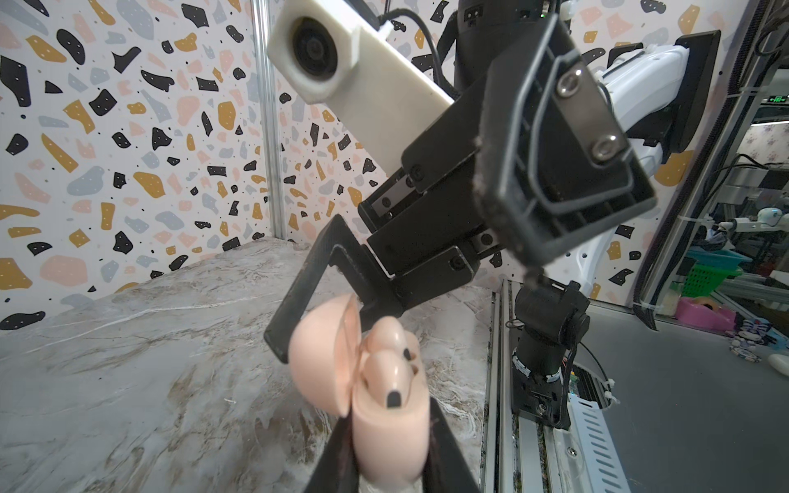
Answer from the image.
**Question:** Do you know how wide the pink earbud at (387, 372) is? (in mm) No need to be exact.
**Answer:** 12

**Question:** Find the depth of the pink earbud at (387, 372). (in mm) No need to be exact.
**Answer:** 71

